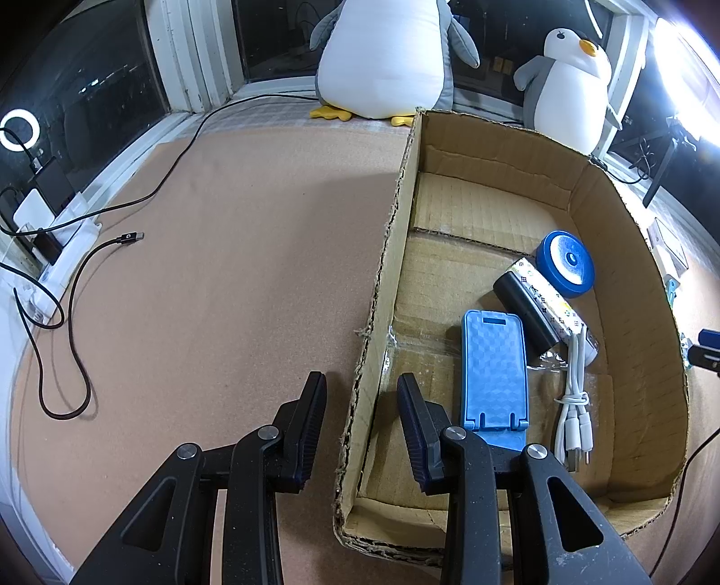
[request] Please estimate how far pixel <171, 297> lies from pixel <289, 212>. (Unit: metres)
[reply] roughly 0.108 m
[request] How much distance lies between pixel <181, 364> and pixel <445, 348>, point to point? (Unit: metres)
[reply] roughly 0.153 m
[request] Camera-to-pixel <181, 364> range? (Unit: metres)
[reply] roughly 0.139 m
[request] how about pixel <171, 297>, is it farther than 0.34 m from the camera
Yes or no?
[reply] no
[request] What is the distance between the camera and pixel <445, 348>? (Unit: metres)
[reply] roughly 0.140 m
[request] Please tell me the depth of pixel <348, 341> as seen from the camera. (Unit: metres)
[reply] roughly 0.147 m
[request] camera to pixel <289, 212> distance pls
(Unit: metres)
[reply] roughly 0.198 m
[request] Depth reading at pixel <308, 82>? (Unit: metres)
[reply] roughly 0.353 m
